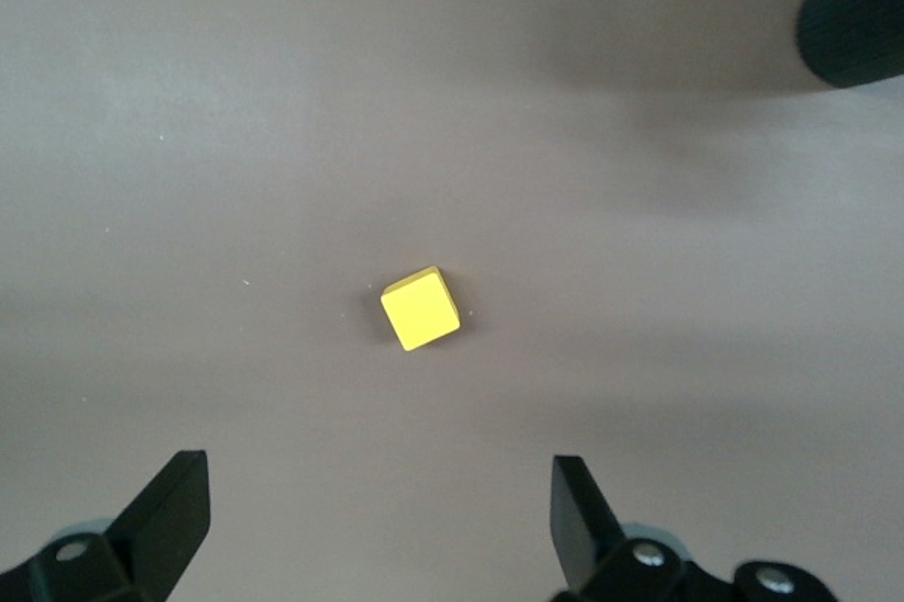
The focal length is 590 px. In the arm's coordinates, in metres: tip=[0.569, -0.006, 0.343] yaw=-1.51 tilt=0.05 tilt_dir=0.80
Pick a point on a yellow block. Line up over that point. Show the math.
Yellow block: at (417, 303)
Spot straight below the gripper: (420, 301)
Error right in the picture ≈ -0.002 m
Error up in the picture ≈ -0.001 m
Picture right, in the arm's axes = (cos(yaw), sin(yaw)) = (cos(-1.51), sin(-1.51)) = (0.061, -0.998)
Picture up, in the arm's axes = (-sin(yaw), cos(yaw)) = (0.998, 0.061)
Move = error right * picture right + error up * picture up = -0.002 * (0.061, -0.998) + (-0.001) * (0.998, 0.061) = (-0.001, 0.002) m
New position = tip + move = (0.569, -0.006) + (-0.001, 0.002) = (0.568, -0.004) m
Distance to move = sqrt((-0.001)^2 + 0.002^2) = 0.002 m
Lined up before moving (within 0.02 m)? 0.002 < 0.02, so yes
